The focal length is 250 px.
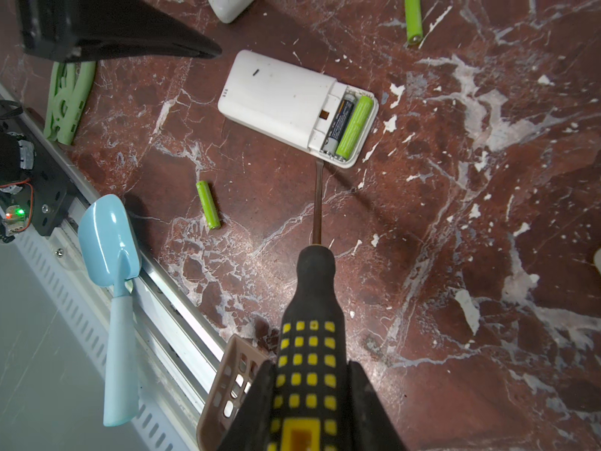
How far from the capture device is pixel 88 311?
0.29m

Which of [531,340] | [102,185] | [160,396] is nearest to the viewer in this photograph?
[531,340]

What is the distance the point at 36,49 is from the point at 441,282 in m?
0.25

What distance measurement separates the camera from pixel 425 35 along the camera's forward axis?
185 mm

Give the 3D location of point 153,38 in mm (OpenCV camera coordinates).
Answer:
(-67, -80, 119)

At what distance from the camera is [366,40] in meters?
0.20

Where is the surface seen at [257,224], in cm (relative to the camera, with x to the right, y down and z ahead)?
(-3.8, 0.0, 22.5)

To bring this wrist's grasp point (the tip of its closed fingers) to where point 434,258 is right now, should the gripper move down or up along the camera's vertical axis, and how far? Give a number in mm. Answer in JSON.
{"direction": "up", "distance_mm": 30}

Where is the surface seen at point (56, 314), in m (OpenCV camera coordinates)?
(-0.287, 0.097, 0.306)

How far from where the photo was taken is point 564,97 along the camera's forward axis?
0.15 meters

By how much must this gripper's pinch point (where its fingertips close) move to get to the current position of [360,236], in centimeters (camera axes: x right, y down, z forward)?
(4.4, -4.3, 10.0)

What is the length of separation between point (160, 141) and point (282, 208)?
0.15m

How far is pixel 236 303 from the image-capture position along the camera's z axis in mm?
227

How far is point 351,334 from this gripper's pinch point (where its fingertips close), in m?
0.11

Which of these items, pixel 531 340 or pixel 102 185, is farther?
pixel 102 185

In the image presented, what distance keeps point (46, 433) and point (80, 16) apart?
0.42m

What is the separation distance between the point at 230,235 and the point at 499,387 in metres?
0.22

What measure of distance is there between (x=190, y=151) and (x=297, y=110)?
120mm

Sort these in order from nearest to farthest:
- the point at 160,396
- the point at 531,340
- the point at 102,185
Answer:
the point at 531,340 → the point at 160,396 → the point at 102,185

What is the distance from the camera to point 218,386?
207 millimetres

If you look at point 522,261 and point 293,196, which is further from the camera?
point 293,196

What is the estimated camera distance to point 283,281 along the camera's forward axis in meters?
0.21

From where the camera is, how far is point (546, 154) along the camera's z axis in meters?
0.16

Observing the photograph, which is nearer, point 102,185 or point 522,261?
point 522,261

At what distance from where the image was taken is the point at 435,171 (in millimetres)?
178

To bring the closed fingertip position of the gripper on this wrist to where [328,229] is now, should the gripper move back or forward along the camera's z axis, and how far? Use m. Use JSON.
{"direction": "forward", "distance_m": 0.109}

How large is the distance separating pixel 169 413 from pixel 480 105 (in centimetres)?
35.6
